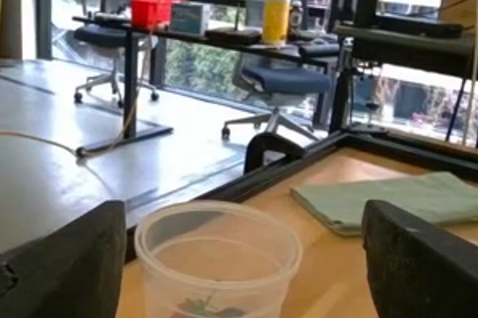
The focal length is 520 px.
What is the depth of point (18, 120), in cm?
342.1
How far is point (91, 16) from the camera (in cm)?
276.0
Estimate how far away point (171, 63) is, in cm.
393.8
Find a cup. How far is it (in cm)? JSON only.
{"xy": [216, 285], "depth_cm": 28.6}
